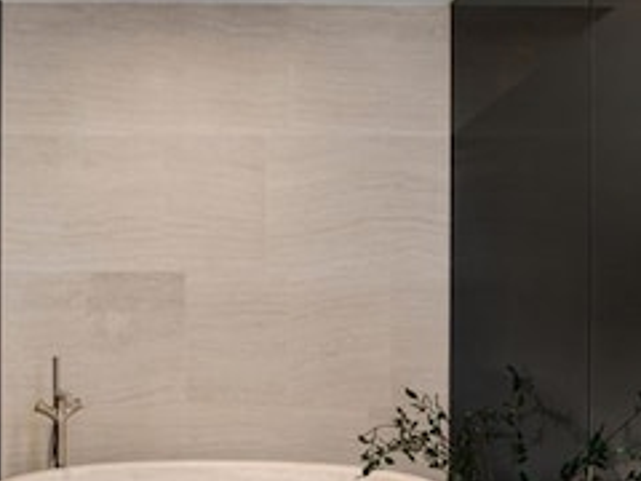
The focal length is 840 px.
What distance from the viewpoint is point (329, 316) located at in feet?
12.2

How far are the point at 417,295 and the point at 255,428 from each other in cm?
94

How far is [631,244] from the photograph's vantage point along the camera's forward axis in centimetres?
215

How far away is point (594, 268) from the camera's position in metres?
2.36

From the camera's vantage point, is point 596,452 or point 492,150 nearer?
point 596,452

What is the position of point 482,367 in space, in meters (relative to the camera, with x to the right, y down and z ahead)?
(0.62, 0.50, 3.32)

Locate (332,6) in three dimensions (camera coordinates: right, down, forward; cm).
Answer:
(4, -104, 384)

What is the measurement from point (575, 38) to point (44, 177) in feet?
7.39

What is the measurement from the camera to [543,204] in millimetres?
2748

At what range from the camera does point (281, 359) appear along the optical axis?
145 inches

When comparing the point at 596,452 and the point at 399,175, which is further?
the point at 399,175

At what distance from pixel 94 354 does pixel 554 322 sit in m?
1.98

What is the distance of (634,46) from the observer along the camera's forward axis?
7.12 feet

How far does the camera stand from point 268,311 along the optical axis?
369 centimetres

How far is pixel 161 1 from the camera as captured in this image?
12.2 feet

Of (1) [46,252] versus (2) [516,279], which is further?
(1) [46,252]

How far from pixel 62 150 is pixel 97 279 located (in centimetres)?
59

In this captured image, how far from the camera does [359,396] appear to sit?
3.71 metres

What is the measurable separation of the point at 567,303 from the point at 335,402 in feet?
4.71

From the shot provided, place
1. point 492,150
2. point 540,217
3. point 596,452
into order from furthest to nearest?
point 492,150 > point 540,217 > point 596,452

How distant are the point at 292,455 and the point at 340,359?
476 millimetres

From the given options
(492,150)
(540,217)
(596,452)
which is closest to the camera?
(596,452)

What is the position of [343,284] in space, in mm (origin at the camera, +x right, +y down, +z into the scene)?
(89, 201, 3736)
